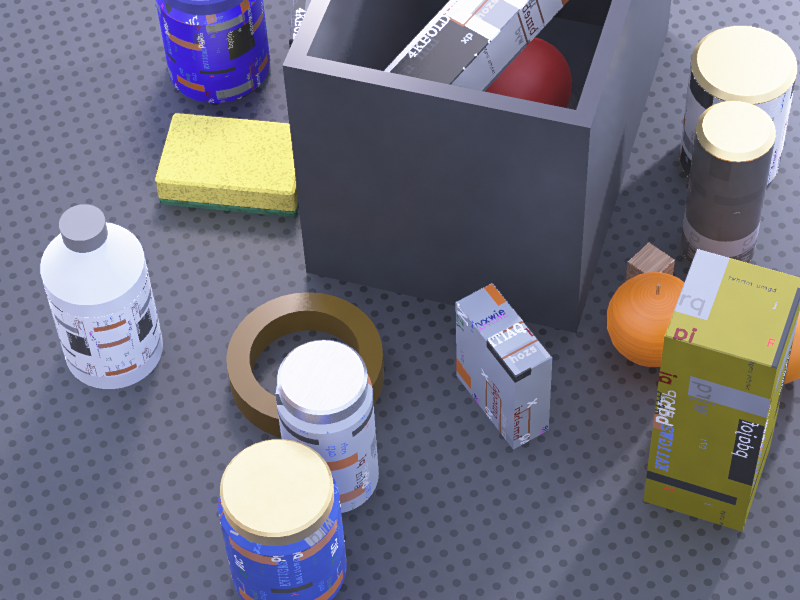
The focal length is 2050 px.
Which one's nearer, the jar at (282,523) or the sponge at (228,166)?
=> the jar
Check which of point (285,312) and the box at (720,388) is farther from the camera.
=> point (285,312)
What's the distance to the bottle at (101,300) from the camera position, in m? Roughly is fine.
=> 1.3 meters
